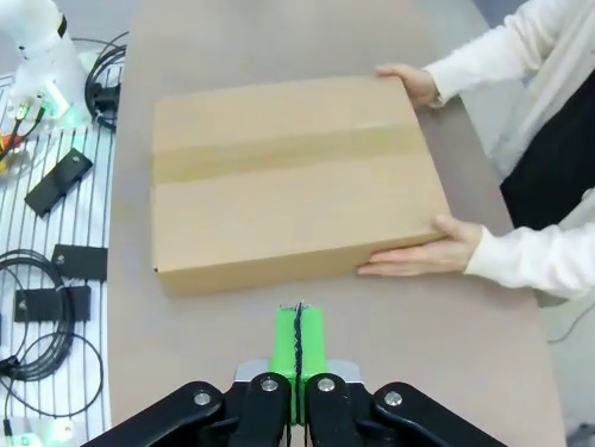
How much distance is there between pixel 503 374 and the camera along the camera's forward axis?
0.515 metres

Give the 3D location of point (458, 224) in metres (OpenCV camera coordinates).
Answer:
(0.187, 0.002, 0.479)

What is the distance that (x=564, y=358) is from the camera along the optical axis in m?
1.397

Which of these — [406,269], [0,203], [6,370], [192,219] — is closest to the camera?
[192,219]

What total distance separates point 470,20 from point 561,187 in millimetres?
2023

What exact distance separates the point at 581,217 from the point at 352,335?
36.6 centimetres

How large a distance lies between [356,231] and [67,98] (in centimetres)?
69.3

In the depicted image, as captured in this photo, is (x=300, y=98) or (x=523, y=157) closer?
(x=300, y=98)

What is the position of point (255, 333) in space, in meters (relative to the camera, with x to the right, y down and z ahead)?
(-0.052, 0.136, 0.526)

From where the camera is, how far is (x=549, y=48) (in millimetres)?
581

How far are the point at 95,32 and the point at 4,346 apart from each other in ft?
6.171

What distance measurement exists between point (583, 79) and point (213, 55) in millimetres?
609

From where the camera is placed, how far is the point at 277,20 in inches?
30.47

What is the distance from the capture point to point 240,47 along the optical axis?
0.736 metres

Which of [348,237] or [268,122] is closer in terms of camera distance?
[348,237]

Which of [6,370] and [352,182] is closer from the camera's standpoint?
[352,182]

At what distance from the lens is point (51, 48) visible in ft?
2.269

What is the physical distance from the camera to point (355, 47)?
751mm

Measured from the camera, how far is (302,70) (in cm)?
71.7

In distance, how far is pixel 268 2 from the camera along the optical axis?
2.621 ft

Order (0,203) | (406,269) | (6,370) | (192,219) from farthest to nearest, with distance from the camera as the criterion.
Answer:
(0,203) > (6,370) > (406,269) > (192,219)

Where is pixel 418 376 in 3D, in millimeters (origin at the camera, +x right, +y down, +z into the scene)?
(154, 193, 513)

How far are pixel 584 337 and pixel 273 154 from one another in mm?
1601
